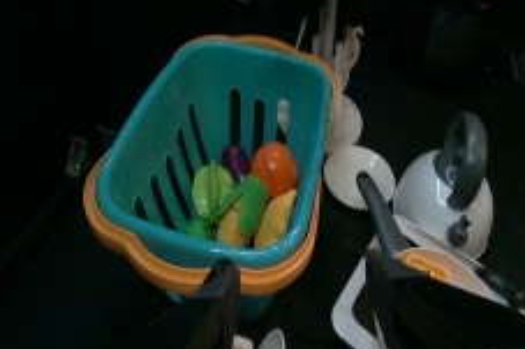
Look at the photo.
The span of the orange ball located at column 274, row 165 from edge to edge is 4.3 cm.
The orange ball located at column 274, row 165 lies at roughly 40.7 cm from the camera.
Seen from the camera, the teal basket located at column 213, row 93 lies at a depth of 42.6 cm.
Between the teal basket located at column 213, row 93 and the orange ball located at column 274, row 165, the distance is 9.9 cm.
